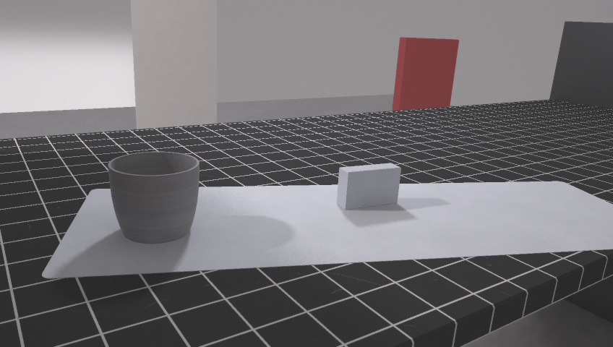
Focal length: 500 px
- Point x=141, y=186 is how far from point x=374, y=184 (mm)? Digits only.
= 279
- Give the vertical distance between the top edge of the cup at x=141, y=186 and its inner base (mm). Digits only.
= 68
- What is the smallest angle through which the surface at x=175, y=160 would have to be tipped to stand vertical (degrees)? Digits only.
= 1
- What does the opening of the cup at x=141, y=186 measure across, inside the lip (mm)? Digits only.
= 82
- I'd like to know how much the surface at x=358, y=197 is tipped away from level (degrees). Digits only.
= 90
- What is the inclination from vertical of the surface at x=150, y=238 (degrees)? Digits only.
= 17
